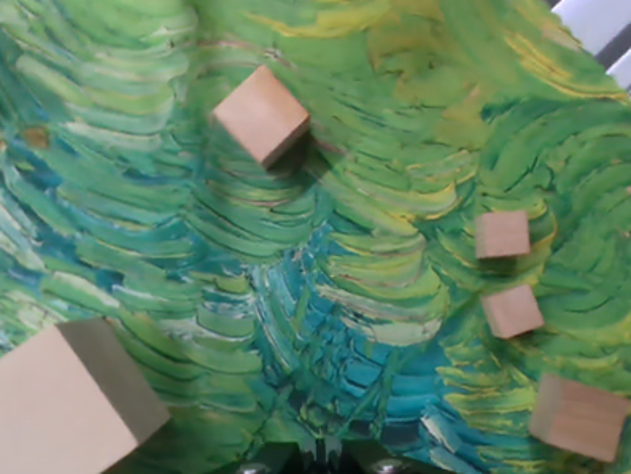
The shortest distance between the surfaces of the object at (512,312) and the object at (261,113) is 10.9 cm.
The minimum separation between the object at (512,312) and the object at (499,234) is 1.4 cm.
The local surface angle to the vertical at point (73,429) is 89 degrees.
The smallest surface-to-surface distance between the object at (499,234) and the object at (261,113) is 8.6 cm.
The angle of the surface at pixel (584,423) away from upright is 86 degrees.
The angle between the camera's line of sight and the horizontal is 87 degrees.
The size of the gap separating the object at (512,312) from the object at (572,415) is 2.2 cm.
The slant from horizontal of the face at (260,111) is 1 degree.
